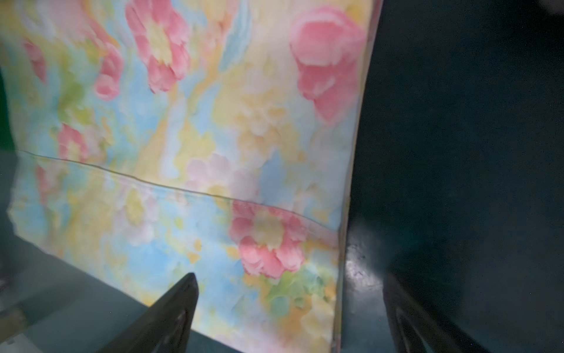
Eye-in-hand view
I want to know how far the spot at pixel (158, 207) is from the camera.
approximately 13.7 cm
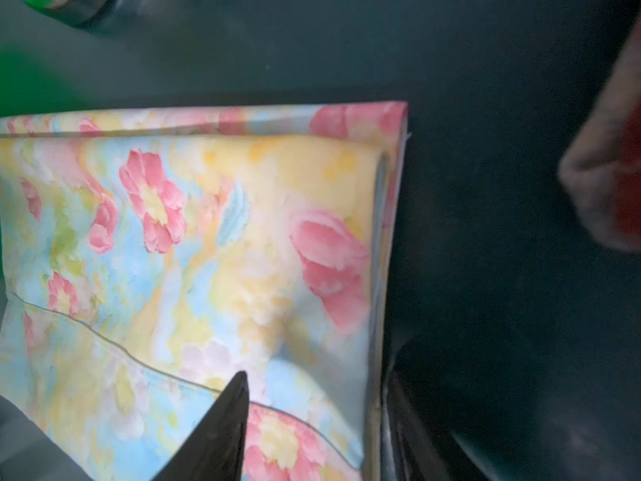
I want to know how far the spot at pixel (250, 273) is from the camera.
approximately 10.8 cm
